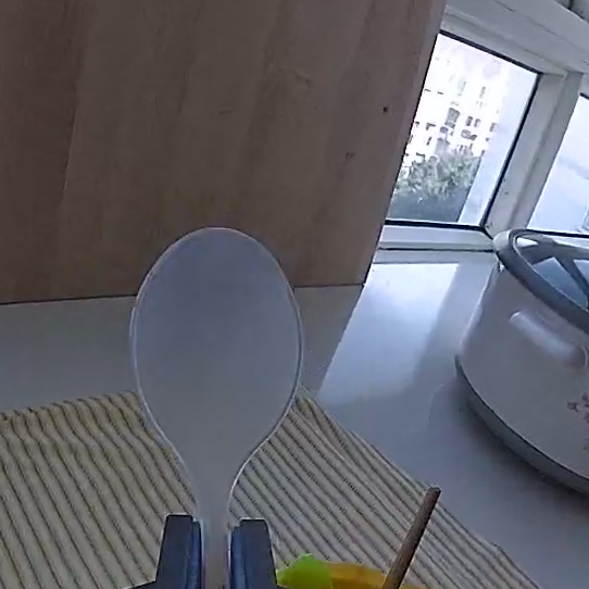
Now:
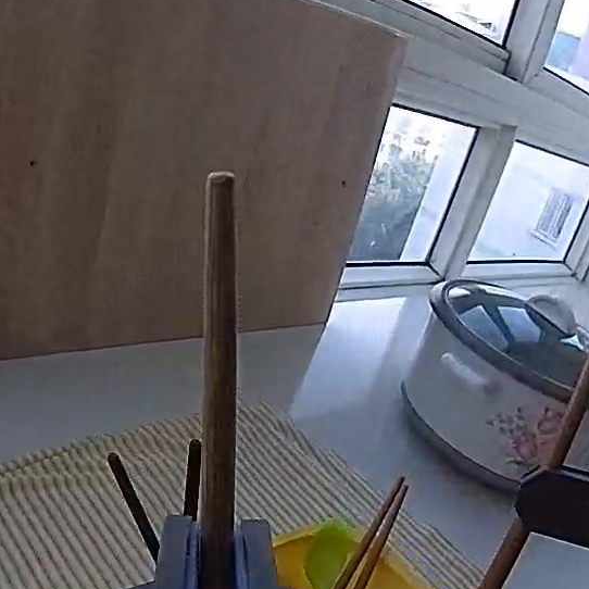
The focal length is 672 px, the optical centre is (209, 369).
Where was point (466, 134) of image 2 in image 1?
[526, 79]
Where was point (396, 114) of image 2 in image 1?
[444, 44]
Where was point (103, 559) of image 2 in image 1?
[16, 576]
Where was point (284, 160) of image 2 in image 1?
[308, 73]
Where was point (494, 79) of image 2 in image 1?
[559, 13]
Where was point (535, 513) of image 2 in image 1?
moved
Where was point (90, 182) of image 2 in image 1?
[53, 83]
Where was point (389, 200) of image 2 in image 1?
[437, 154]
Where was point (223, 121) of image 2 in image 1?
[228, 17]
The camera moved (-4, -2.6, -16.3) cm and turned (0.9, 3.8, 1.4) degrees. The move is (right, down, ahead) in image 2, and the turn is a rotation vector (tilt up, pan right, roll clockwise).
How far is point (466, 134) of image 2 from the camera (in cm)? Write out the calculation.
Match in image 1: (526, 79)
Lens distortion: too large to triangulate
Depth by eye ≈ 111.1 cm
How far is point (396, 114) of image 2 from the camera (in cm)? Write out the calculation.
Match in image 1: (444, 44)
Lens distortion: too large to triangulate
Depth by eye ≈ 97.8 cm
